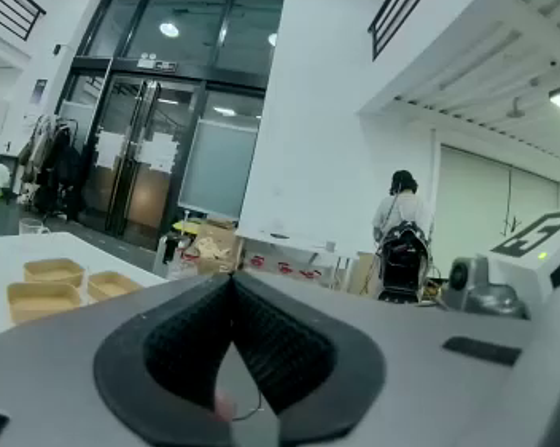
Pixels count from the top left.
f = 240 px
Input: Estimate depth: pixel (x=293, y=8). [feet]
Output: approx. 8.1 ft
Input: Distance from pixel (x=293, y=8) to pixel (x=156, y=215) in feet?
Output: approx. 11.5 ft
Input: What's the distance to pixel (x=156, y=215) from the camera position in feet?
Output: approx. 9.9 ft
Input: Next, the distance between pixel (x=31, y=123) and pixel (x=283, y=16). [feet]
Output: approx. 14.0 ft
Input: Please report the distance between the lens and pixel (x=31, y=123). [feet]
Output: approx. 7.4 ft
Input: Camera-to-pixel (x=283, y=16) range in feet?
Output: approx. 8.2 ft
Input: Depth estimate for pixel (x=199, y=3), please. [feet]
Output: approx. 8.6 ft
